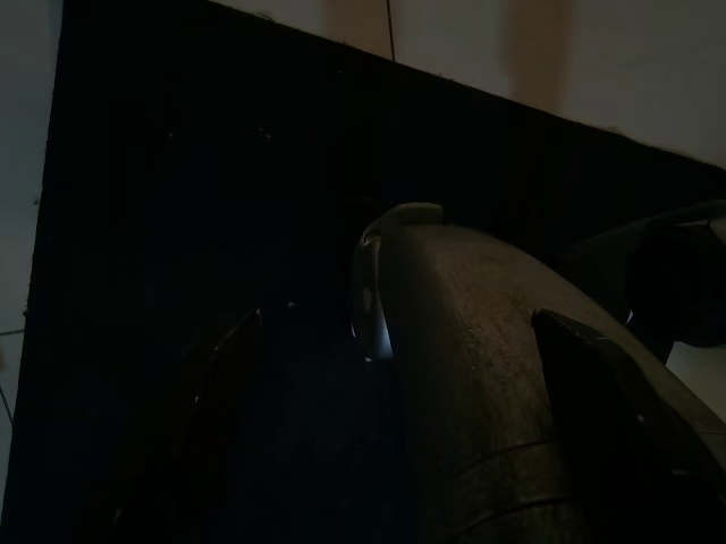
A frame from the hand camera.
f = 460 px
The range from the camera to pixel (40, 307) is 50.3 centimeters.
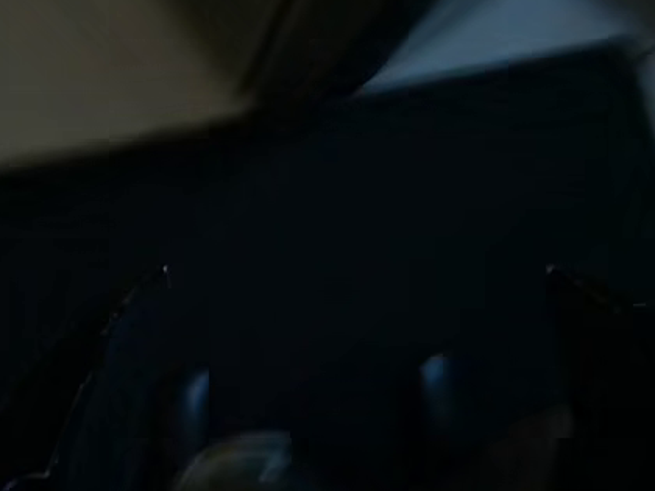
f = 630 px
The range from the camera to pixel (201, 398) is 59.1 centimeters.
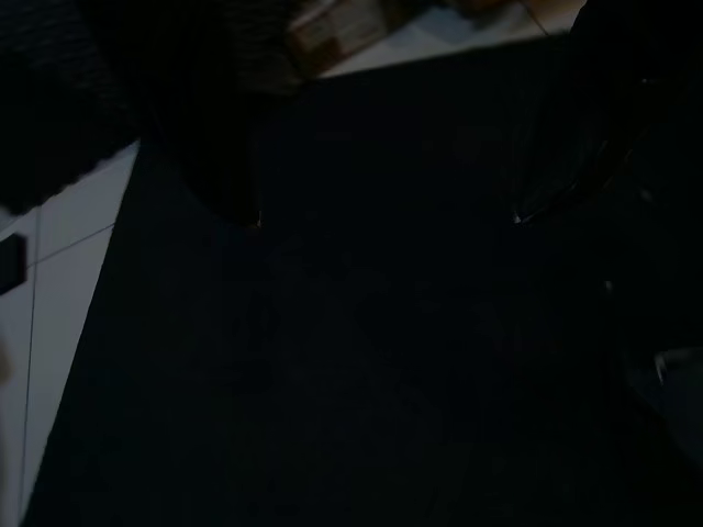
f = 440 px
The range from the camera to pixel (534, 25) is 73.4 centimeters.
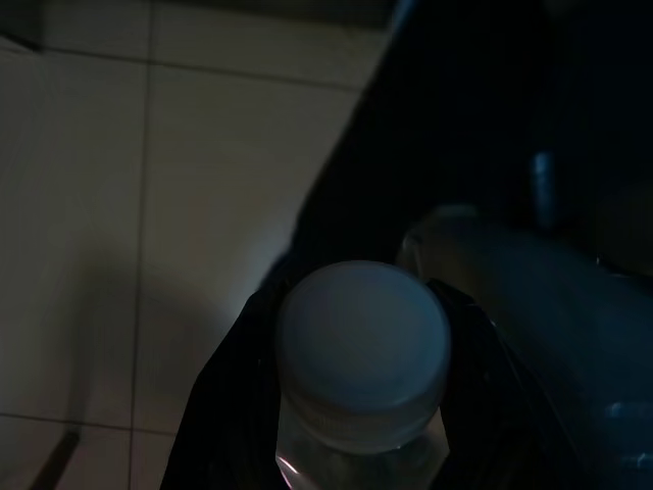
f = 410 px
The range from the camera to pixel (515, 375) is 7.0 centimeters.
